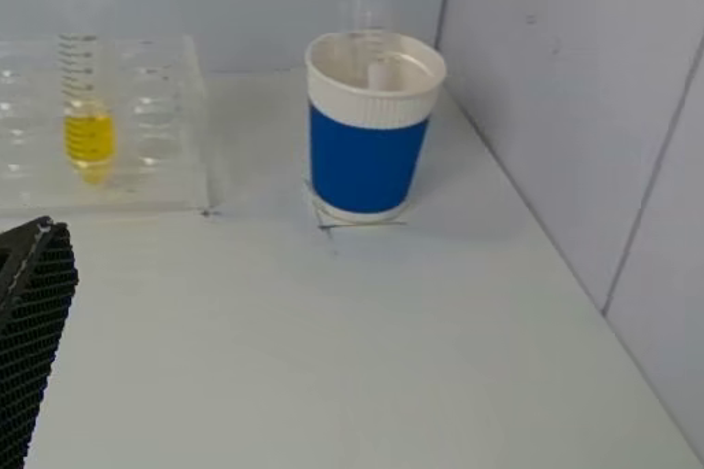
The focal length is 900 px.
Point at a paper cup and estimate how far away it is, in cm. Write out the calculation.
Position in the image: (367, 121)
Endpoints: (374, 32), (380, 221)
Size in pixels = √((380 − 374)² + (221 − 32)²) = 189 px
True size ≈ 10.7 cm
Distance = focal length × true size / size in pixels = 900 × 10.7 / 189 = 51.0 cm
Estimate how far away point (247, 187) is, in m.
0.54
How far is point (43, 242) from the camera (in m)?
0.12
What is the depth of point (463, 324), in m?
0.46
